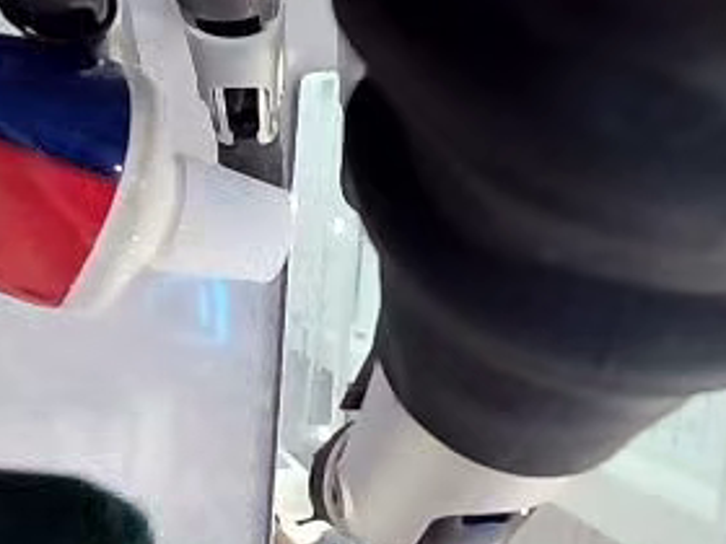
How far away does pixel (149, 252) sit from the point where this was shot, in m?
The depth is 0.098 m.
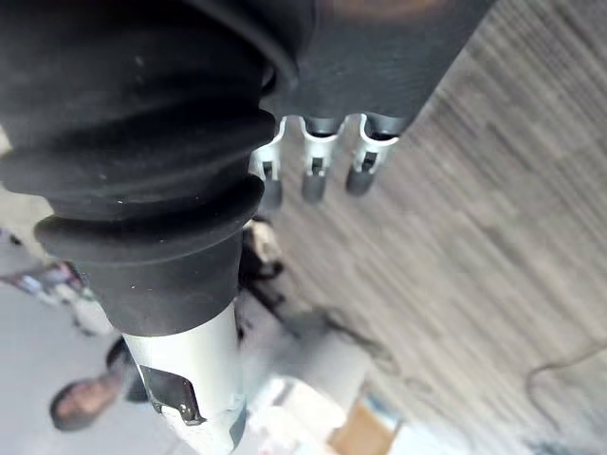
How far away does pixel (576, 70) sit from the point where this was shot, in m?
The depth is 0.467 m.
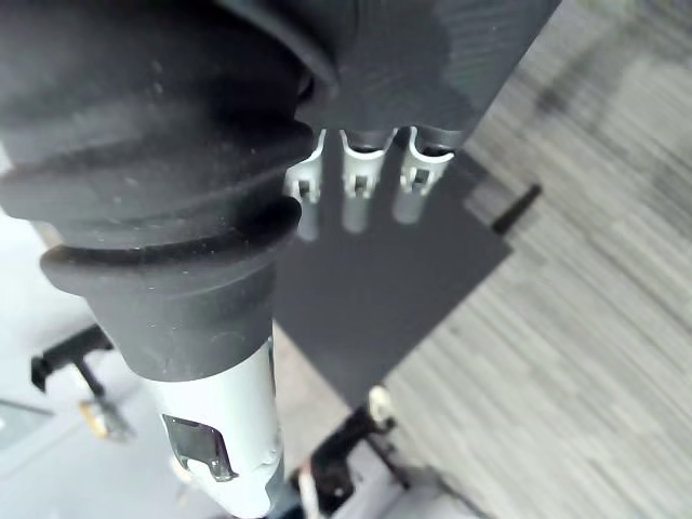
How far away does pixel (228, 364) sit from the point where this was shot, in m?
The depth is 0.073 m.
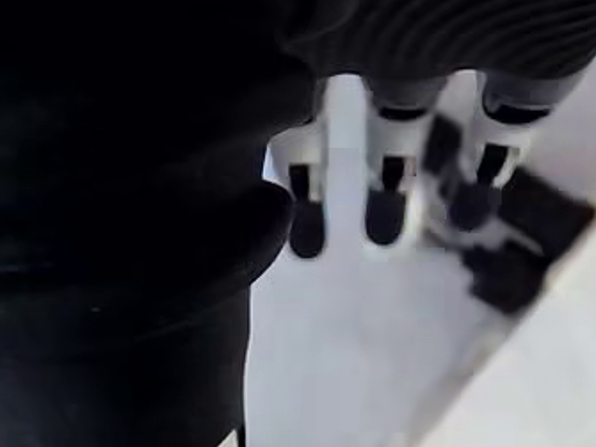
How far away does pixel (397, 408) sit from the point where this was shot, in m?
The depth is 0.486 m.
